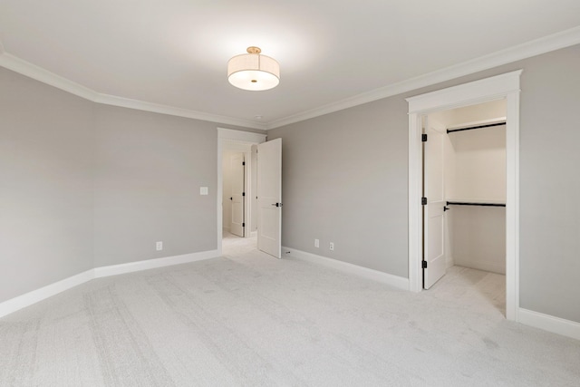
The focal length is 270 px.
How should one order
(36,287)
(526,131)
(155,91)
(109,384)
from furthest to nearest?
(155,91) > (36,287) > (526,131) > (109,384)

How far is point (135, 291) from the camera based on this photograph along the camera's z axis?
10.4ft

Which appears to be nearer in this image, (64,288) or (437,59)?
(437,59)

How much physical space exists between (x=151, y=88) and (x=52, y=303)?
2.60 m

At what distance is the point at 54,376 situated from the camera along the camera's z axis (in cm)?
174

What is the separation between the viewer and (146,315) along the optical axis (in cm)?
257

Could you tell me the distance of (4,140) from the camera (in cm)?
260

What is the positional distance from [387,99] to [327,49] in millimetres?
1329

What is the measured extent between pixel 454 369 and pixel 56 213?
13.4 ft

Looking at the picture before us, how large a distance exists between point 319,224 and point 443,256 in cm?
178

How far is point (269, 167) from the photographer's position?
16.2 feet

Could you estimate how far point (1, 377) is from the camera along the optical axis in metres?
1.73

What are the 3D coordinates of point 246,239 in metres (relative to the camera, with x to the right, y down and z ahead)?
(-1.01, 1.08, 6.42)

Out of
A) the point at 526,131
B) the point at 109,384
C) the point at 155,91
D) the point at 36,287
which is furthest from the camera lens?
the point at 155,91

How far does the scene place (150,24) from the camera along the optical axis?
2.04 meters

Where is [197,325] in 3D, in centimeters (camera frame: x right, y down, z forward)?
(-81, 115, 239)

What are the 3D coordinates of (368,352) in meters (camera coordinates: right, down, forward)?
(0.58, 1.17, 2.02)

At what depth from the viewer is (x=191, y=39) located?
225 centimetres

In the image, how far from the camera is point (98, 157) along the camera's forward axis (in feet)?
12.0

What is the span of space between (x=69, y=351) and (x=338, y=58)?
3259 millimetres

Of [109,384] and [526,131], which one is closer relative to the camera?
[109,384]

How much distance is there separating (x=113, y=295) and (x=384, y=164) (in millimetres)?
3527

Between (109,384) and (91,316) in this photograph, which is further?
(91,316)
